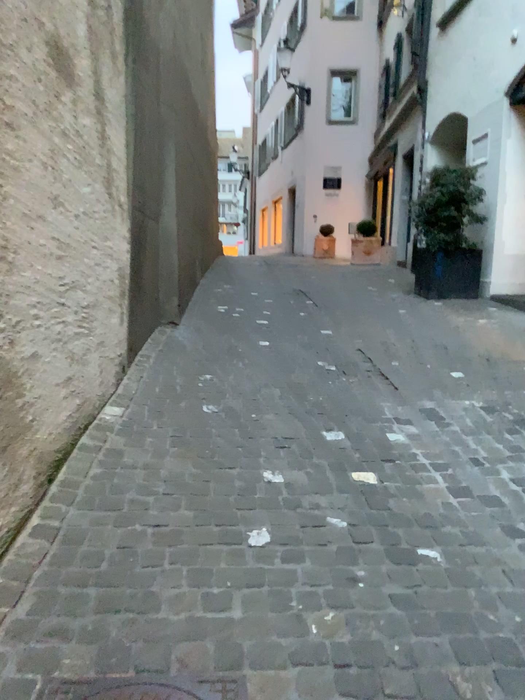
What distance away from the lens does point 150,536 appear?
202 cm

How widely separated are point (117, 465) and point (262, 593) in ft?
3.24

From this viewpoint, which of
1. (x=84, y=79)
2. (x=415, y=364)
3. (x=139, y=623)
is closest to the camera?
(x=139, y=623)

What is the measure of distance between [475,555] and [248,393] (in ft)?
5.64

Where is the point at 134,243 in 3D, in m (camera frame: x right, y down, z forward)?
(-0.89, -0.69, 4.01)

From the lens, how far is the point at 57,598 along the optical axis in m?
1.69

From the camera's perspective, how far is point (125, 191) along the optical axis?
3664mm

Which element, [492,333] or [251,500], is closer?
[251,500]

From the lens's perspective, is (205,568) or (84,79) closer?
(205,568)

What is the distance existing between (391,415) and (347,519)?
1.16m

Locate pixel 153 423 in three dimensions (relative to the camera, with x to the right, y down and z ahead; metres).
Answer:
(-0.55, 0.42, 2.92)

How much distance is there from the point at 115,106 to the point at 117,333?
1.33 m

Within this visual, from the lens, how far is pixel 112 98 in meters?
3.28

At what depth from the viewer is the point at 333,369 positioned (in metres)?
4.03

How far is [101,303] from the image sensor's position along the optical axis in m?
3.03

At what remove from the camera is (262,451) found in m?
2.71

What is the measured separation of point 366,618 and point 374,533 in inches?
17.9

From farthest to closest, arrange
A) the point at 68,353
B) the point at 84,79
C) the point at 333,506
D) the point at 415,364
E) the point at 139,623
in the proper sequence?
the point at 415,364 → the point at 84,79 → the point at 68,353 → the point at 333,506 → the point at 139,623

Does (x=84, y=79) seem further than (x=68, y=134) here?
Yes

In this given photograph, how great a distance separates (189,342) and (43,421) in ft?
8.10

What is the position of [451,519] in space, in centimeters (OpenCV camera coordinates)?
(74, 69, 223)

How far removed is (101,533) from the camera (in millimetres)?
2014

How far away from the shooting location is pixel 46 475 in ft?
7.26
